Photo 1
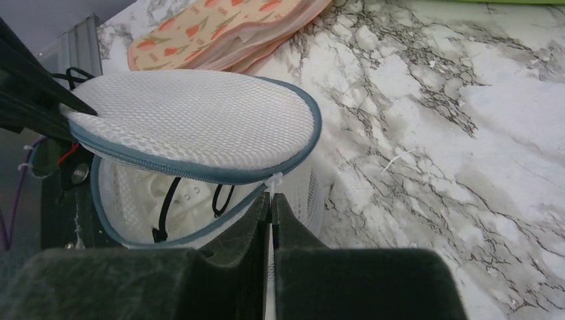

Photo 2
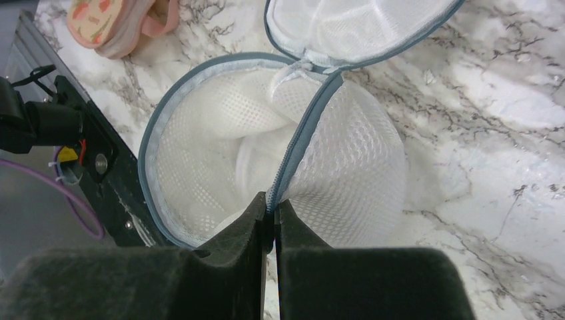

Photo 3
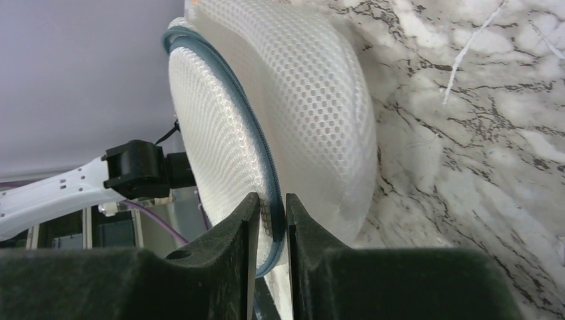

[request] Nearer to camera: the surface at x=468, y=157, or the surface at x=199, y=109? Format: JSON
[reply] {"estimate": "surface at x=468, y=157"}
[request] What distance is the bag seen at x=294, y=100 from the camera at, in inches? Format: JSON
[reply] {"estimate_in": 6}
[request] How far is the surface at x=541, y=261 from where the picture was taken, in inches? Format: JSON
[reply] {"estimate_in": 4}
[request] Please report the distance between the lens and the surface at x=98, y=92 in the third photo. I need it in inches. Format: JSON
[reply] {"estimate_in": 25}
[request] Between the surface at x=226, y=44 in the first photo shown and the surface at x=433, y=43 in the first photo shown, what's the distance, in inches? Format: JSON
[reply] {"estimate_in": 10}
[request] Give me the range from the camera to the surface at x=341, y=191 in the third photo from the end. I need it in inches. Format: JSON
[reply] {"estimate_in": 11}
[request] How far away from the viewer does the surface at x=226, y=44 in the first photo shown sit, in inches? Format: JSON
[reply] {"estimate_in": 15}
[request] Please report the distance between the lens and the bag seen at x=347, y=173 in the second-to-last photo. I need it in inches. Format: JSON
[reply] {"estimate_in": 5}
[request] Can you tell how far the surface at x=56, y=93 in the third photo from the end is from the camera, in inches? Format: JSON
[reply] {"estimate_in": 5}
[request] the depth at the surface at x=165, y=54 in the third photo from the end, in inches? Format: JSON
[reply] {"estimate_in": 16}
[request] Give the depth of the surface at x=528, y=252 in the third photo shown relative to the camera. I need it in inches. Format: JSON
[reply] {"estimate_in": 4}
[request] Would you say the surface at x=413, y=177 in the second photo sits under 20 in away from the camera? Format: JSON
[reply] {"estimate": true}
